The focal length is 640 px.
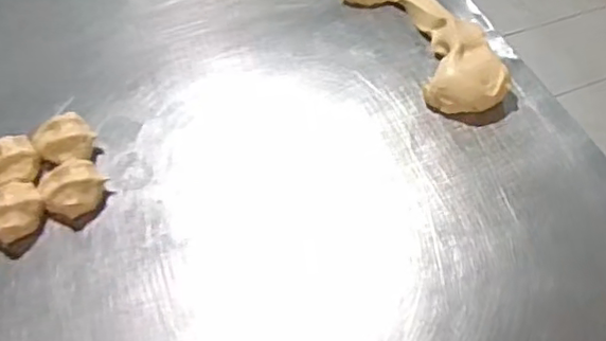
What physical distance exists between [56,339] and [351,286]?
0.891 ft

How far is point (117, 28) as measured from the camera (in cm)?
92.2

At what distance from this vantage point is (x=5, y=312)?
67.5cm

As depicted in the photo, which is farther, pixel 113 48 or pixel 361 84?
pixel 113 48

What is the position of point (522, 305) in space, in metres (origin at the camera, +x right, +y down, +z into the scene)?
(0.209, 0.128, 0.577)

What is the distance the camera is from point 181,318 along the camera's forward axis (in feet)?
2.09

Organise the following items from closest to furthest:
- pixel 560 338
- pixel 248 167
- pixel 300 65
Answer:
1. pixel 560 338
2. pixel 248 167
3. pixel 300 65

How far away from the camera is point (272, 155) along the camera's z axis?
2.480 ft

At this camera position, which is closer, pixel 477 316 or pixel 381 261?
pixel 477 316

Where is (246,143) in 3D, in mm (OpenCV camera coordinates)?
(-59, -32, 768)

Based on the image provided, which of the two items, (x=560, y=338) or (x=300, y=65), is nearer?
(x=560, y=338)

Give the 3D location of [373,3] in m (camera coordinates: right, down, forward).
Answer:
(0.101, -0.232, 0.871)

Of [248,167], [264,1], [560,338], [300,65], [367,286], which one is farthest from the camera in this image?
[264,1]

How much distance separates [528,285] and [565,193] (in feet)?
0.39

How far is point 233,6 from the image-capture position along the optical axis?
3.017ft

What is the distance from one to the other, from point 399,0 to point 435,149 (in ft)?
0.82

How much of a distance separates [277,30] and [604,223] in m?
0.49

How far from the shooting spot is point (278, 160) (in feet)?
2.46

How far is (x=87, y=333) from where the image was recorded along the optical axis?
0.65 meters

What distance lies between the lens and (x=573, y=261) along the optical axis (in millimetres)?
593

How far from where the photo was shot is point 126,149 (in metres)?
0.78

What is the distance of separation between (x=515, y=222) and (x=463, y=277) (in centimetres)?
8.5

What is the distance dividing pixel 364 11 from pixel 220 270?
16.27 inches
